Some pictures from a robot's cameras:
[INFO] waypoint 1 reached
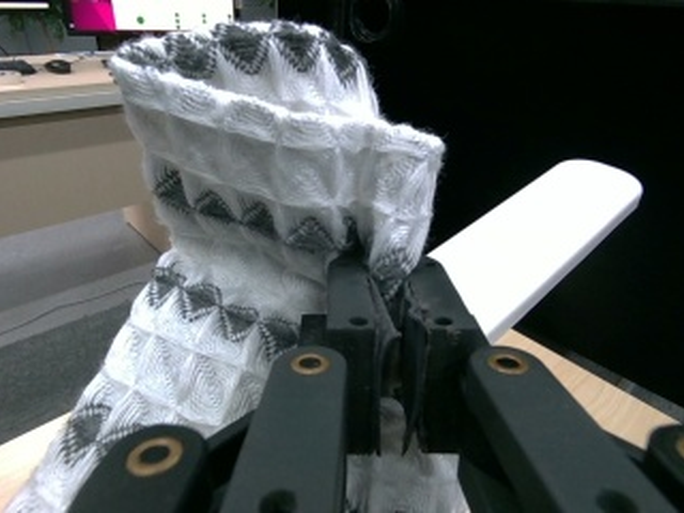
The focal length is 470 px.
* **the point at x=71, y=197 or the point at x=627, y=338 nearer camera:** point at x=627, y=338
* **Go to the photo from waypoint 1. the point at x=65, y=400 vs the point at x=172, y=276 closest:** point at x=172, y=276
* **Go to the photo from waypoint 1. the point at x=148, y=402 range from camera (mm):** 123
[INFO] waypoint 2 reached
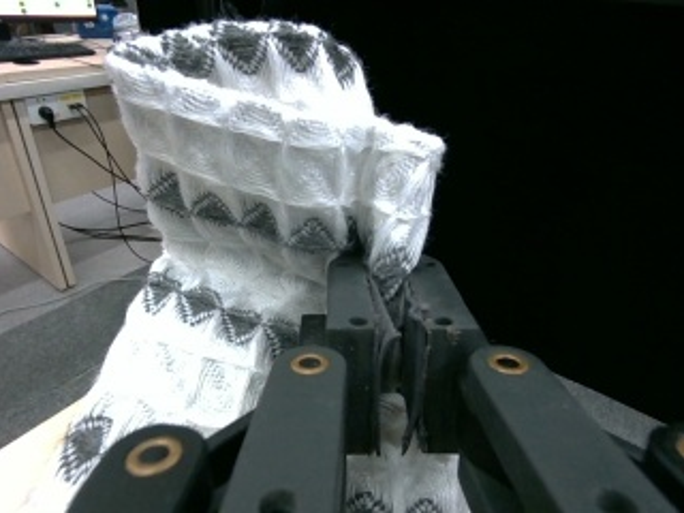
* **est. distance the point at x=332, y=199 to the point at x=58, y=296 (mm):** 1826
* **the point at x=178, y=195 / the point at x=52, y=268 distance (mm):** 1792
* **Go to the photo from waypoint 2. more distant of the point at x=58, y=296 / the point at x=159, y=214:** point at x=58, y=296
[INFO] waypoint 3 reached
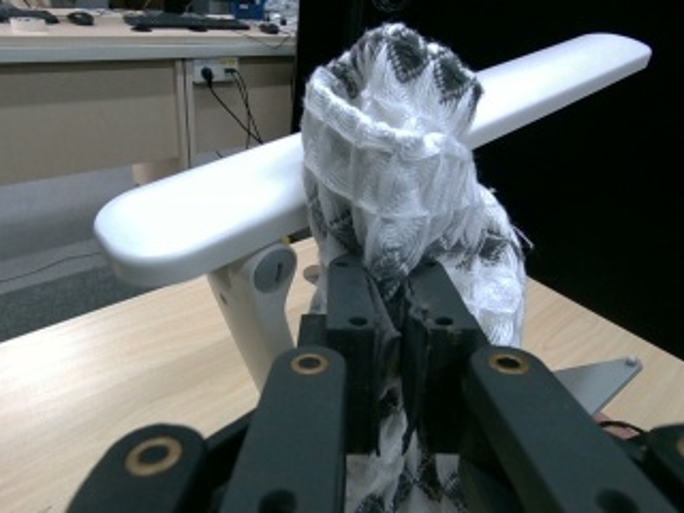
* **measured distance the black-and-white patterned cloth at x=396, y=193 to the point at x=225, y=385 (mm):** 397
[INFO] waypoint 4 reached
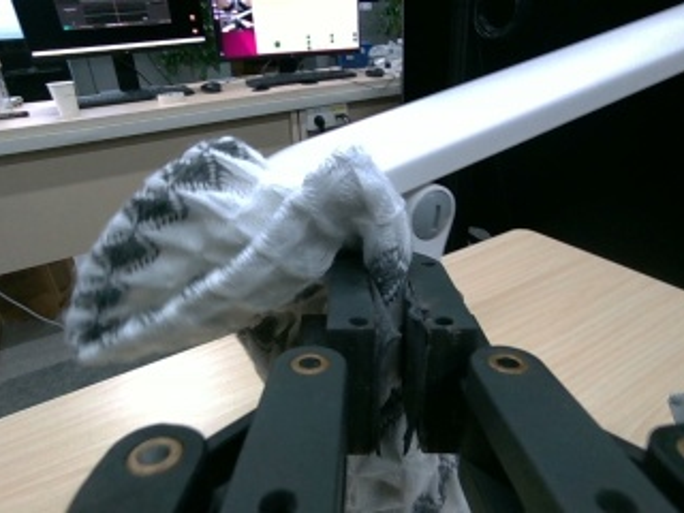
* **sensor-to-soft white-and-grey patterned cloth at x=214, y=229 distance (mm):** 97
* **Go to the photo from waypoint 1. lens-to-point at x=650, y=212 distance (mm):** 992
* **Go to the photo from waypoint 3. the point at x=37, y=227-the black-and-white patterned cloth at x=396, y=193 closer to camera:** black-and-white patterned cloth at x=396, y=193
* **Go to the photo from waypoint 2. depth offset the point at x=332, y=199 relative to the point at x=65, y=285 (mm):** -1554
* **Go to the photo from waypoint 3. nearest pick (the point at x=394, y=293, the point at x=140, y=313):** point at x=394, y=293
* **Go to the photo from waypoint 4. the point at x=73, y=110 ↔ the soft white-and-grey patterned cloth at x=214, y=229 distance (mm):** 1609
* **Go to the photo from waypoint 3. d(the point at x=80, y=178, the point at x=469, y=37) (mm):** 1889
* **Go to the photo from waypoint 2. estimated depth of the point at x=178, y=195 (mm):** 129
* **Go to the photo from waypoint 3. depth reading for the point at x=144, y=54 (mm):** 1454
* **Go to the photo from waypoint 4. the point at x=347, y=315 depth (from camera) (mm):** 80
